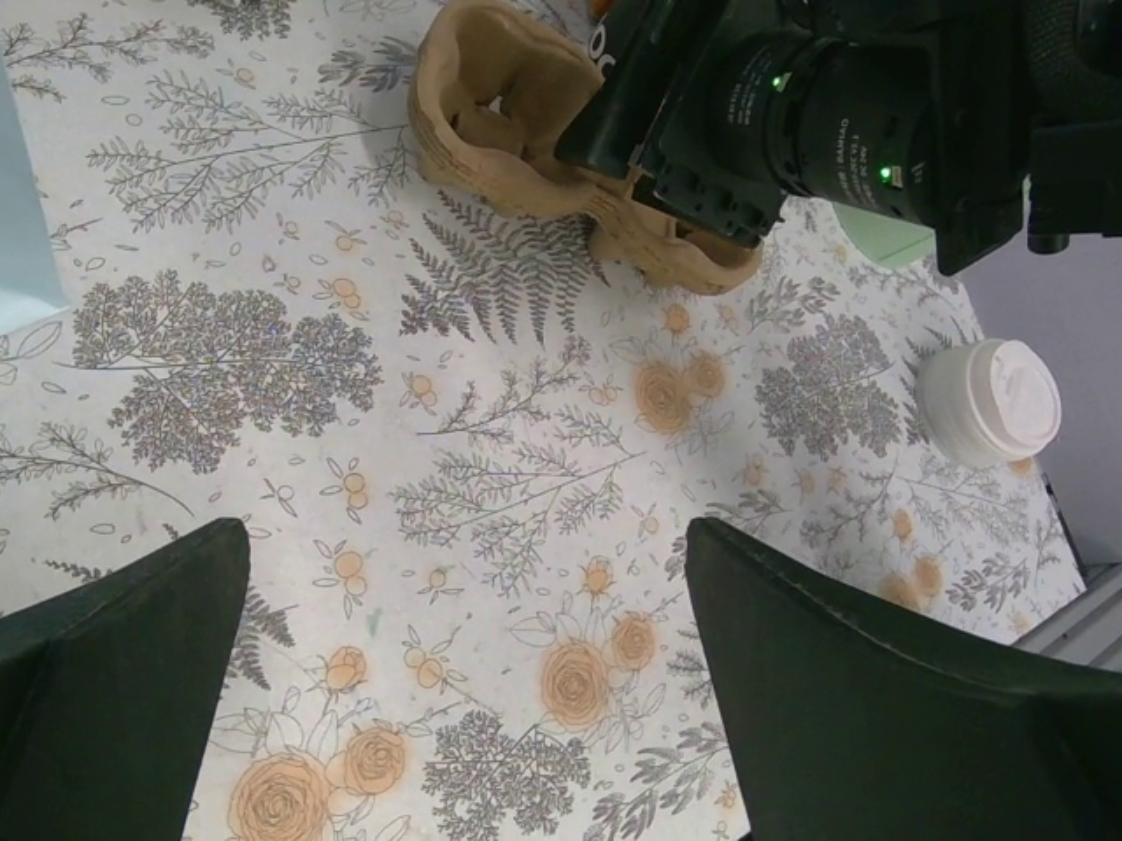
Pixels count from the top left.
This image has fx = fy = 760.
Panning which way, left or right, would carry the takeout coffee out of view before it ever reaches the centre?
Left
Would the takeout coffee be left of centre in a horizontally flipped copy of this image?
Yes
